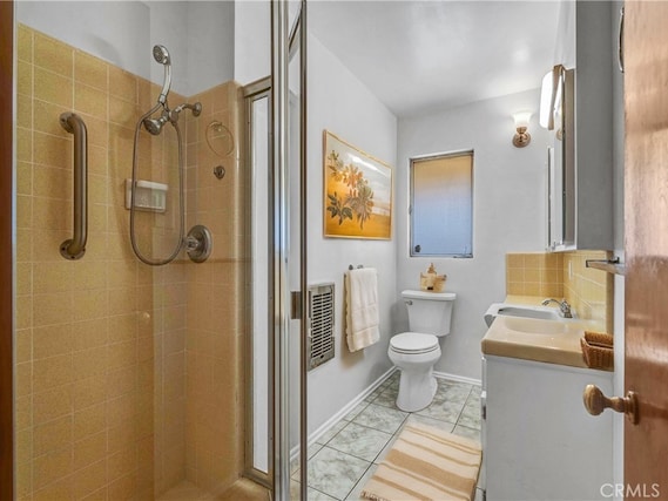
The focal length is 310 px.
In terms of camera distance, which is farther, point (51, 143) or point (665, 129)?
point (51, 143)

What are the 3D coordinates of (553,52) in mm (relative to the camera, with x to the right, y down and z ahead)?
(1447, -1303, 1990)

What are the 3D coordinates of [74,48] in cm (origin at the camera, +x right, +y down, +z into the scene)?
(-91, -71, 115)

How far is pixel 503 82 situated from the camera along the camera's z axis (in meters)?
2.42

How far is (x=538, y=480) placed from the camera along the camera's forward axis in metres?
1.11

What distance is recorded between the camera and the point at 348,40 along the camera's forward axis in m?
1.96

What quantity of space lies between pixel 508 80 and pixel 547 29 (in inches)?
22.9

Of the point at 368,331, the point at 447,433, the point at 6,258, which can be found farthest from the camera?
the point at 368,331

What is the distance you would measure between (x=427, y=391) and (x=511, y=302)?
0.92 metres

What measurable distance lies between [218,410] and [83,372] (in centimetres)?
51

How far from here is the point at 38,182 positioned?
104cm

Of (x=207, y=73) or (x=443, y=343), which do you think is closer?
(x=207, y=73)

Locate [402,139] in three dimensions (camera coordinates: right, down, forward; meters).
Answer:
(0.69, -1.12, 3.10)

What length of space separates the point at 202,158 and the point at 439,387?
2.52 m

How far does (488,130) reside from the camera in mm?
2686

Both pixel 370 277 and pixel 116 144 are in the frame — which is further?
pixel 370 277

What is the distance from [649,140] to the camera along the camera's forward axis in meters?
0.46

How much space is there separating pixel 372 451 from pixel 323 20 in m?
2.50

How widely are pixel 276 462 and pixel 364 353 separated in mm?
1470

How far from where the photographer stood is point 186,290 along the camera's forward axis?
1.38 metres

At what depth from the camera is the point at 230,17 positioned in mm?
1372

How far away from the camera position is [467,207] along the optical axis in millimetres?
2830

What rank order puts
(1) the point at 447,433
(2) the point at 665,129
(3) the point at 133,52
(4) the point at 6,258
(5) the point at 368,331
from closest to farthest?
(2) the point at 665,129 < (4) the point at 6,258 < (3) the point at 133,52 < (1) the point at 447,433 < (5) the point at 368,331
